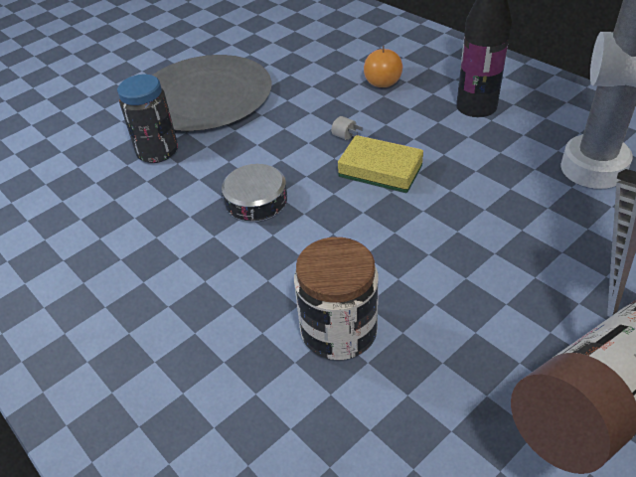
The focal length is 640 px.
[INFO] the plate located at (213, 90) vs the sponge located at (381, 163) depth delta (centimetres): 19.7
[INFO] the charger located at (345, 128) vs the spot at (602, 319) depth delta (centimetres): 22.9
[INFO] closer to viewer the spot at (575, 328) vs the can located at (254, 192): spot at (575, 328)
[INFO] distance camera to the spot at (231, 121) (centimetres): 97.4
[INFO] the spot at (592, 184) or the spot at (450, 462) in front: spot at (450, 462)
